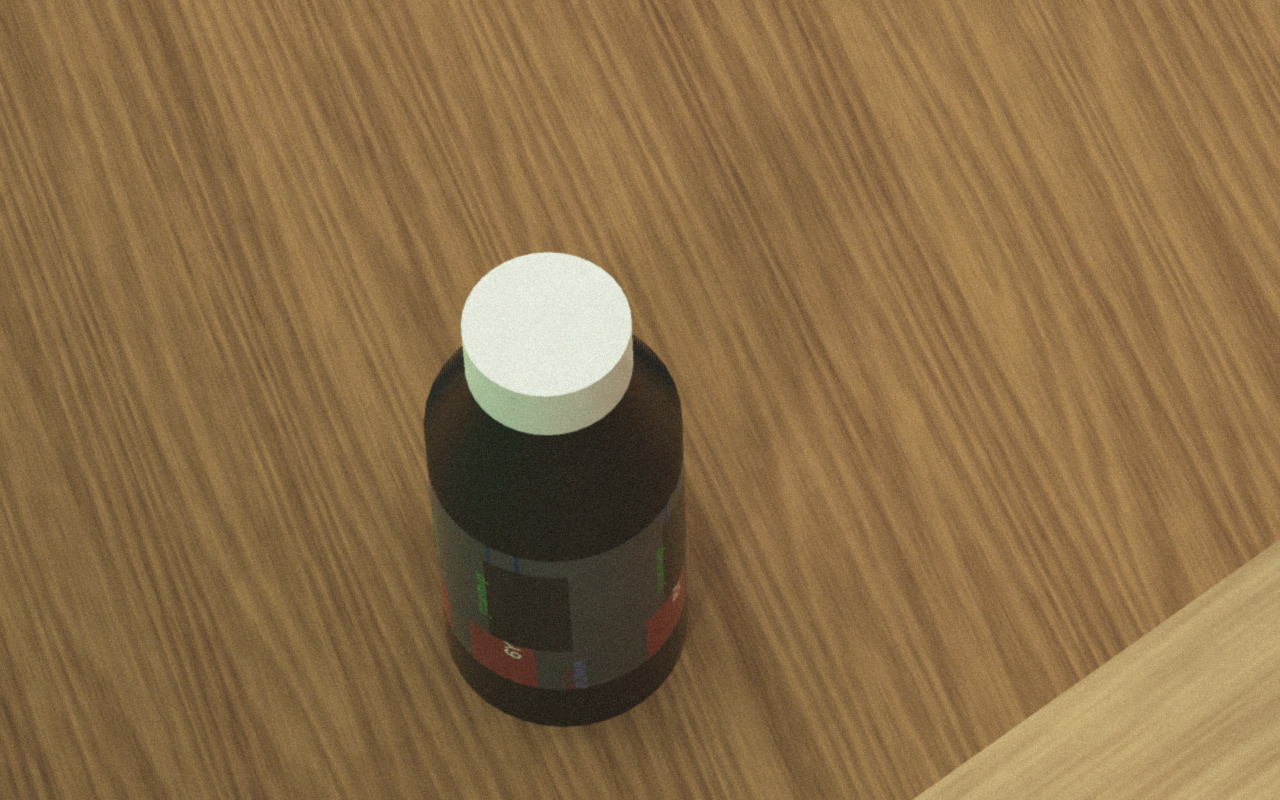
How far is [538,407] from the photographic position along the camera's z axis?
2.934ft

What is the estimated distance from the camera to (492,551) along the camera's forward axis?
925mm

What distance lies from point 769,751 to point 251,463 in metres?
0.120

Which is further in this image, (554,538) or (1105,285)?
(1105,285)

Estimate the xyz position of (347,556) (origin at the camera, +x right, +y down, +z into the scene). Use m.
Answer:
(-0.057, 0.031, 0.998)

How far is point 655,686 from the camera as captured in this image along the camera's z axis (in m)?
0.979

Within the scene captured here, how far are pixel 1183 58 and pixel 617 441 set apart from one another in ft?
0.665

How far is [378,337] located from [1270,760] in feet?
1.551

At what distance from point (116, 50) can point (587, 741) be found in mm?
191

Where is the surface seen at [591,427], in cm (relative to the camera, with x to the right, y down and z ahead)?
(-0.9, 0.5, 90.5)

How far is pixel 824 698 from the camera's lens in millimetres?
979

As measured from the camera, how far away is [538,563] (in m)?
0.924

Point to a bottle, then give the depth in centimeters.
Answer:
(558, 497), 91.0 centimeters

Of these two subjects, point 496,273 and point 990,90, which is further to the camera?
point 990,90

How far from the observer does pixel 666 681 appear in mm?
982

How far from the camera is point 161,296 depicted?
1.030 metres

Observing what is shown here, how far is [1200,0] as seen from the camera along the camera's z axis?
106.4 centimetres

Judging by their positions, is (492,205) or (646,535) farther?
(492,205)
